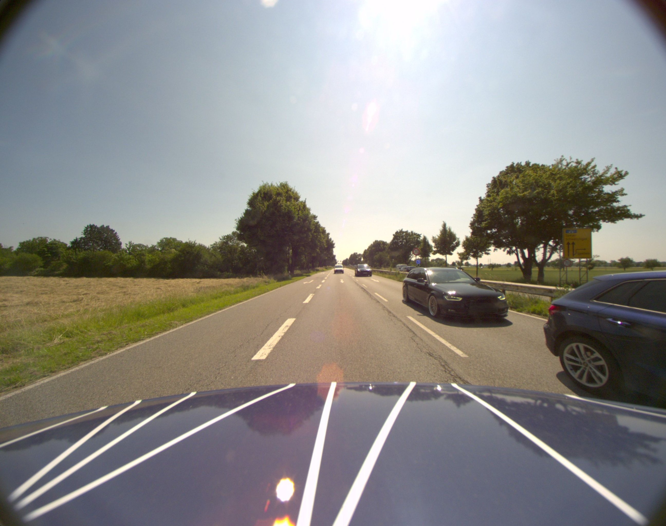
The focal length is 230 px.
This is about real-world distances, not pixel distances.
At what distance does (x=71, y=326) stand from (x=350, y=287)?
13.8 metres

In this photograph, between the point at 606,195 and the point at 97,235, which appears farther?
the point at 97,235

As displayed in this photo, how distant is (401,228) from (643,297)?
6748 centimetres

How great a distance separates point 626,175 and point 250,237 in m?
35.2

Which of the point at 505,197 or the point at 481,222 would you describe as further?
the point at 481,222

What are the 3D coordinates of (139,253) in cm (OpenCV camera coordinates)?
(-4530, -290, 5434)

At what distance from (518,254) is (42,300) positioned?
147 feet

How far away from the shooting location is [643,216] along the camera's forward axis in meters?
16.9

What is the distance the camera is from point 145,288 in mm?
26943

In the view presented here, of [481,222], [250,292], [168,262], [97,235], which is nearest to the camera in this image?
[250,292]

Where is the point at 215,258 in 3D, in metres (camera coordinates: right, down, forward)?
(-29.00, -1.80, 57.30)

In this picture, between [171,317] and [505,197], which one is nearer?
[171,317]

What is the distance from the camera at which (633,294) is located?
2410 mm

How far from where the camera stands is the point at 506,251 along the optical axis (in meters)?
31.4

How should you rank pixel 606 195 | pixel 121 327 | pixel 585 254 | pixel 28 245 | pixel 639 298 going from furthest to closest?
pixel 28 245 → pixel 606 195 → pixel 585 254 → pixel 121 327 → pixel 639 298

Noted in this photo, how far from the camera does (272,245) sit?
3189cm

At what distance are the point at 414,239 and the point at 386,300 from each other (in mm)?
56822

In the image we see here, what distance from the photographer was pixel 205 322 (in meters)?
7.24

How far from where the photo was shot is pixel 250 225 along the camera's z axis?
99.8 ft

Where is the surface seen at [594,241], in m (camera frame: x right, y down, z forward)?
(18.76, -1.77, 16.84)

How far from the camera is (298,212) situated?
105ft

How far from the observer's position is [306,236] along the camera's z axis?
32284 millimetres

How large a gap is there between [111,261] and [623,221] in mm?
86681
